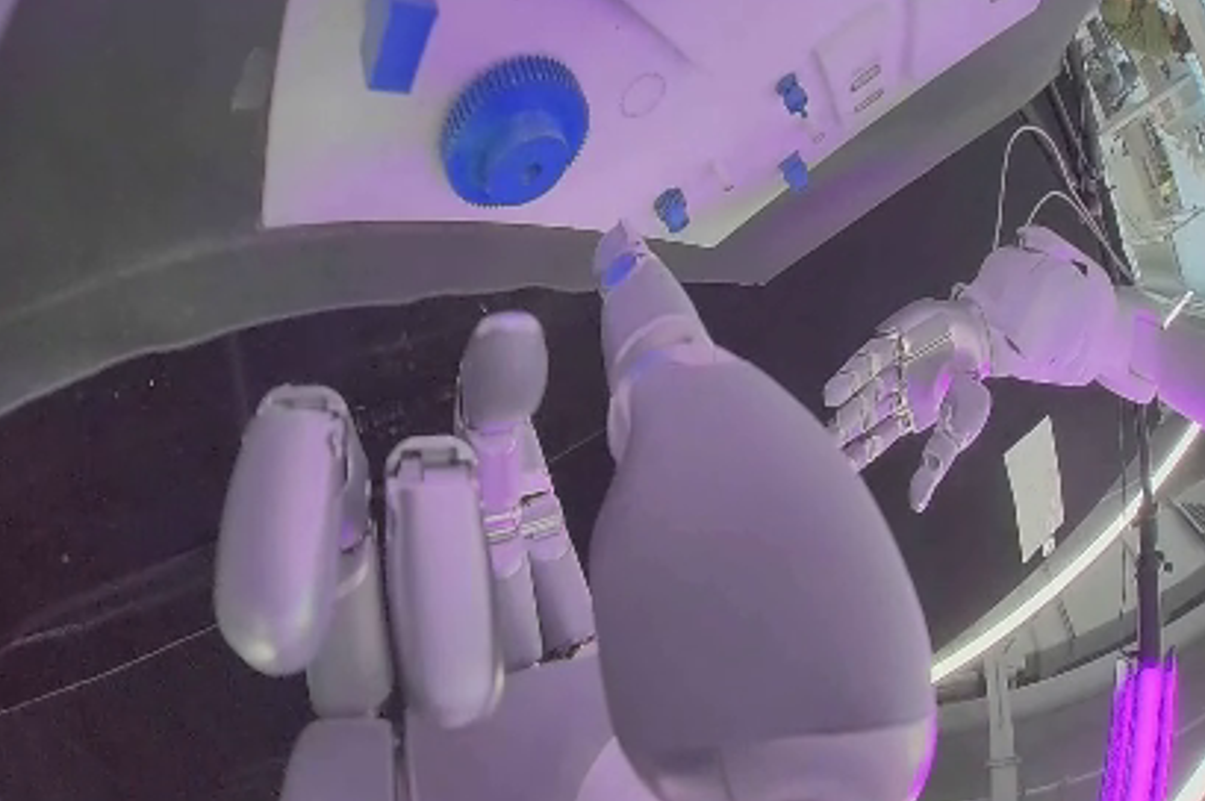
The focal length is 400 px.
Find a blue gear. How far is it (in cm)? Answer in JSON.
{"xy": [520, 128], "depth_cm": 12.7}
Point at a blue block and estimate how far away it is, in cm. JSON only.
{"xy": [402, 16], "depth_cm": 6.5}
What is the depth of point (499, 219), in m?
0.203
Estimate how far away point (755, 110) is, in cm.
21.4
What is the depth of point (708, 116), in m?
0.203
